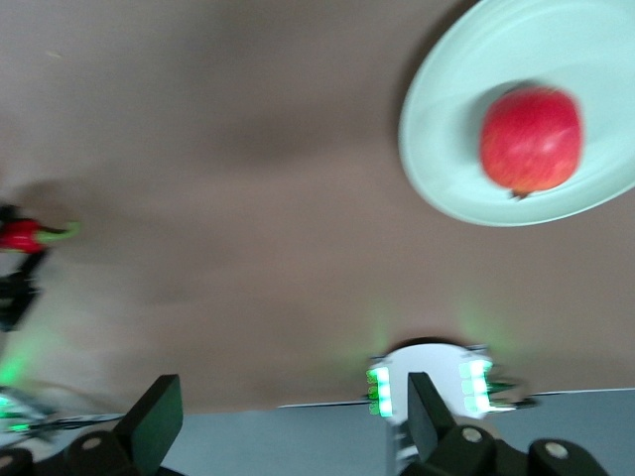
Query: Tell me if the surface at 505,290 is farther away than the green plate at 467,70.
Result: yes
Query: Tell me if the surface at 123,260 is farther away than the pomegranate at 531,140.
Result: yes
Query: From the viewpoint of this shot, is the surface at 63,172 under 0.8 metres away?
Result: yes
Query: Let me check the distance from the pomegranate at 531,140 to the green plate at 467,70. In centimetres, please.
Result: About 7.6 centimetres, straight-line.
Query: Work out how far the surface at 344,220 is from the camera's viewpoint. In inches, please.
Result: The surface at 344,220 sits about 16.8 inches away.
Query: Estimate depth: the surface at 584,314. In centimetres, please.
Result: Looks like 52.5 centimetres.
